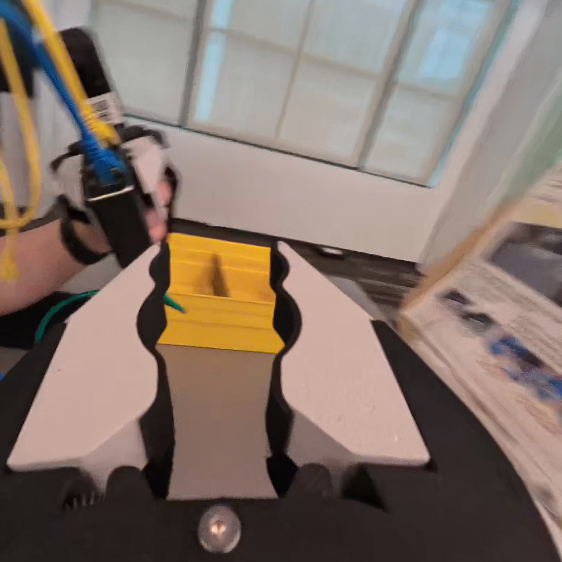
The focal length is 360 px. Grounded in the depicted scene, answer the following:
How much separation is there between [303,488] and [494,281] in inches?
18.15

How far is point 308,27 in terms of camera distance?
2.677 m

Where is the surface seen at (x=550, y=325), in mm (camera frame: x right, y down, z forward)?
(248, 41, 394)

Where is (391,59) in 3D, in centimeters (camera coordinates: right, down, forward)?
(80.1, -172.2, 294.9)

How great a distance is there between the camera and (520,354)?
0.399 meters

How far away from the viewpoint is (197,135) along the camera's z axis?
2.725 metres

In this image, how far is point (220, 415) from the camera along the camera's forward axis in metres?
0.451

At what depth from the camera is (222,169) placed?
2895 millimetres

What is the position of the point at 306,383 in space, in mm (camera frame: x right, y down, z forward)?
(4, 22, 79)

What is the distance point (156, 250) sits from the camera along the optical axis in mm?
121

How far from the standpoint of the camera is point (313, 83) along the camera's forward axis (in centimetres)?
286.2

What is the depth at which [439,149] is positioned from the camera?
3.410 metres

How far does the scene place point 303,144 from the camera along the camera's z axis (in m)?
3.052
